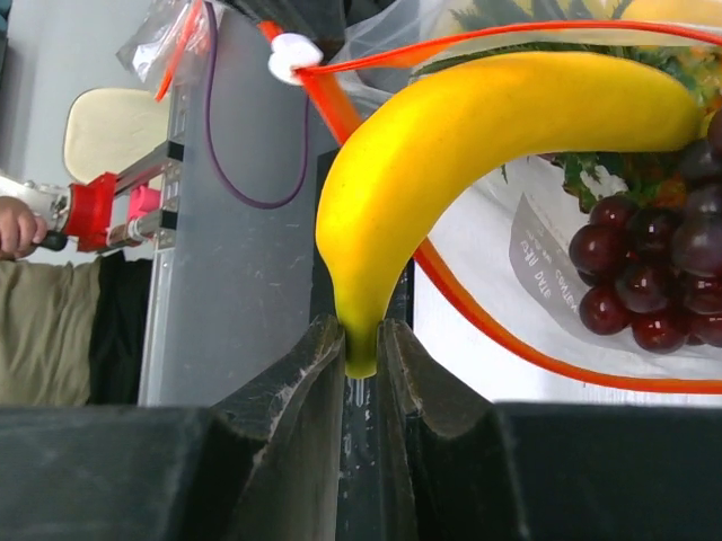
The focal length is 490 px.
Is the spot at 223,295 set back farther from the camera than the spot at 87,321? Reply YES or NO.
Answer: NO
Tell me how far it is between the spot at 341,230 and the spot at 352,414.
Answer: Approx. 0.355 meters
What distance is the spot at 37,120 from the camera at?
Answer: Approx. 2.098 meters
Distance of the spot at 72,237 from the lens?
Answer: Approx. 1.146 meters
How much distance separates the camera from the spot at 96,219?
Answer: Approx. 1.022 meters
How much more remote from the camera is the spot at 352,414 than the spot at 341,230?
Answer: Approx. 0.324 meters
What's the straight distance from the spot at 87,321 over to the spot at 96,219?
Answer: Approx. 0.220 meters
